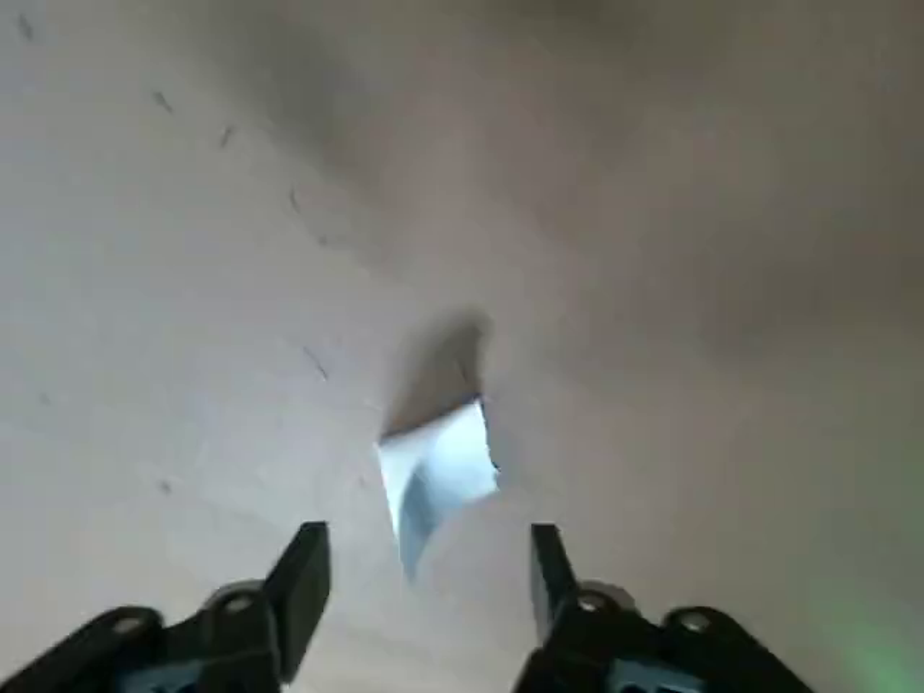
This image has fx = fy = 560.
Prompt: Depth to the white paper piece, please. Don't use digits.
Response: Nine inches

